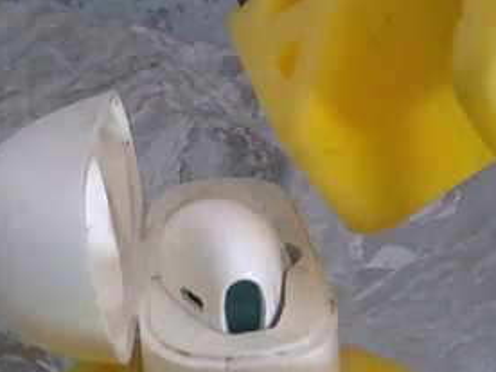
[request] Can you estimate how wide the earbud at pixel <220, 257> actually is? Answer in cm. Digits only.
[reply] 1.4
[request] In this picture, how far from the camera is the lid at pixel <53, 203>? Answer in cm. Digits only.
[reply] 6.4
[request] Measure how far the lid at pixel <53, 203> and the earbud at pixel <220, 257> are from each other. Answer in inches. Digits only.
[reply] 0.7
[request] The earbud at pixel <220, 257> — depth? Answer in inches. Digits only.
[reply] 2.7
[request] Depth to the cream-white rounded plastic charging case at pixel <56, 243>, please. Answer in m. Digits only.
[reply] 0.062
